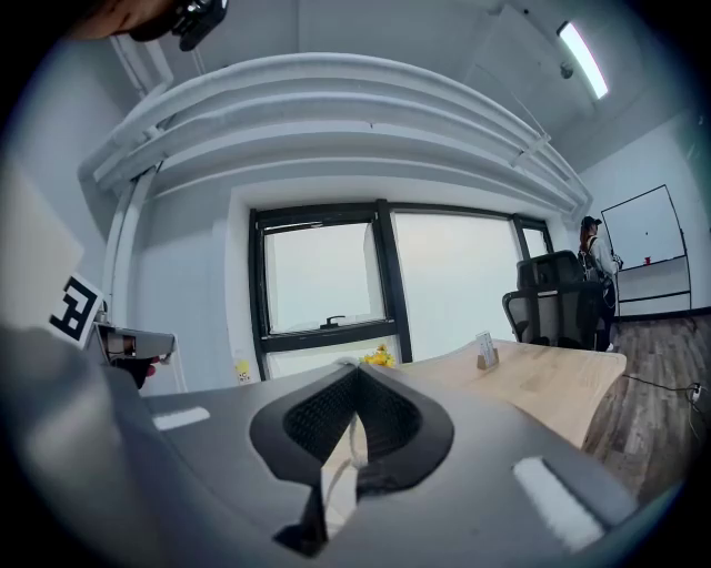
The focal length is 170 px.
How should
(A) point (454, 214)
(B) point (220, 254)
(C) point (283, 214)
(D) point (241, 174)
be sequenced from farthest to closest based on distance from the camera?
(A) point (454, 214)
(C) point (283, 214)
(D) point (241, 174)
(B) point (220, 254)

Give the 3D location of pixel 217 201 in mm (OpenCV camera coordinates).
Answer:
(-785, -441, 715)

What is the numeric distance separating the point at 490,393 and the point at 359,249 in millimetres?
1045

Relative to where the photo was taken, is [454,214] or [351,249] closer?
[351,249]

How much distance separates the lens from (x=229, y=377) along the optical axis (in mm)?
599

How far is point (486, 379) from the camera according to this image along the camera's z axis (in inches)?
17.89

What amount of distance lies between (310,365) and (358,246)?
0.86m

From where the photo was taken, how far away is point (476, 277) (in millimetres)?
1249

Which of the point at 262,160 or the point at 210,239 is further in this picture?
the point at 262,160

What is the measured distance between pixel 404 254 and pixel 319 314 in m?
0.72

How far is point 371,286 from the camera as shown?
1.14 m

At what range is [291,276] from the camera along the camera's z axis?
1.07 metres

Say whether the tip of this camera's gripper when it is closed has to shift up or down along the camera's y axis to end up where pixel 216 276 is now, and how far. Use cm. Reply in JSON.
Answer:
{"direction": "up", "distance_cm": 7.1}

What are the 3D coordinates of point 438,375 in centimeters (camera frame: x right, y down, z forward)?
(32.1, 38.3, 58.4)

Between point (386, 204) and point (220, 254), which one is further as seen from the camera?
point (386, 204)

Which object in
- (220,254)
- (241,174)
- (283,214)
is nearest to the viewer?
(220,254)

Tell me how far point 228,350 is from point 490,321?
1.84m

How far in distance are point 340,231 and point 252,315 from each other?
793 mm

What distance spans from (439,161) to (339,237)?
0.93 meters

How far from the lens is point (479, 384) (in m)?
0.44

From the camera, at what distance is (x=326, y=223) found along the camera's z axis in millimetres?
1078

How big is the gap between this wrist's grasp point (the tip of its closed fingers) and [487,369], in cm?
71.6

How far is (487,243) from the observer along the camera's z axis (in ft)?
4.40

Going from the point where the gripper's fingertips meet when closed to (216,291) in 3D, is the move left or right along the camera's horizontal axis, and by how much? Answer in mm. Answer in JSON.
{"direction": "left", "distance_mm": 670}

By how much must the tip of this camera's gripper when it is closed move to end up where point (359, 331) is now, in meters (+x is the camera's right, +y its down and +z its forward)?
(0.013, 0.267, 0.924)

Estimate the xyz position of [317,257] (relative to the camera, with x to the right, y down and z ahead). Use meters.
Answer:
(-0.279, -0.153, 1.104)

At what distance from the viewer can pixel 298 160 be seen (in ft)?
2.70
